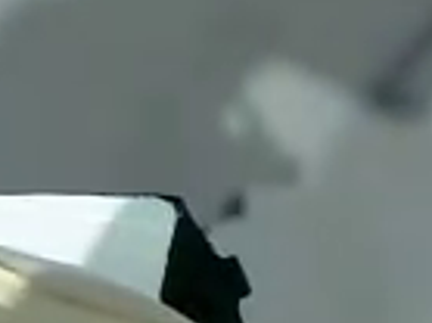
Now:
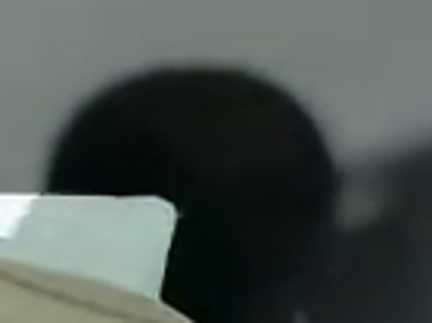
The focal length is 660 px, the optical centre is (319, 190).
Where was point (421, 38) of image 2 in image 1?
[10, 67]
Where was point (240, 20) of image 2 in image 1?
out of view
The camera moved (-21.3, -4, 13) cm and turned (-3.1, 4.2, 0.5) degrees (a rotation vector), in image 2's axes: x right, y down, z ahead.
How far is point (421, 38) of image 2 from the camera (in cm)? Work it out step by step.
In image 1: (10, 67)
Lens distortion: too large to triangulate
Depth ≈ 16.9 cm
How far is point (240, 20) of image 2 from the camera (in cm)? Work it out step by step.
In image 1: out of view, so can't triangulate
Depth ≈ 15.5 cm
